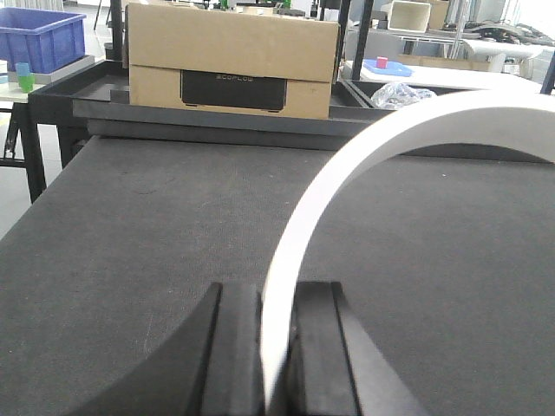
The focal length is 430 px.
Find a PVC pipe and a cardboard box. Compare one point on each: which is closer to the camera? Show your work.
PVC pipe: pixel (329, 187), depth ≈ 11.2 cm
Cardboard box: pixel (230, 57), depth ≈ 96.0 cm
Depths: 11.2 < 96.0
Closer: PVC pipe
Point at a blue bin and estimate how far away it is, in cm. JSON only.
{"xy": [39, 40], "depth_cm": 144.7}
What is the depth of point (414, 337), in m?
0.513
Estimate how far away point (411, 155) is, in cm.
106.4
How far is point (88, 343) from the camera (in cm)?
46.3
